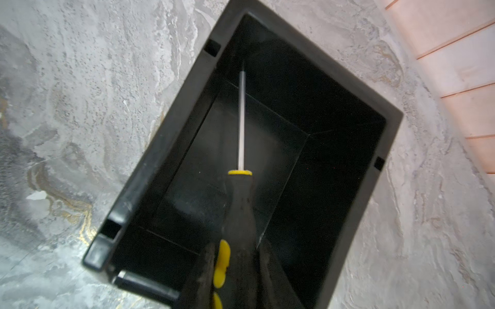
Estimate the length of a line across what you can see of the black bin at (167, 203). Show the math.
Physical size ≈ 12.3 cm
Edge pixels: (159, 128), (352, 237)
Size in pixels = √((352 - 159)² + (237 - 128)²) = 222 px
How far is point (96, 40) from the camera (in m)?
0.146
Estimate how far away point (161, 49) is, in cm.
15.5
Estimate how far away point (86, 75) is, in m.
0.143
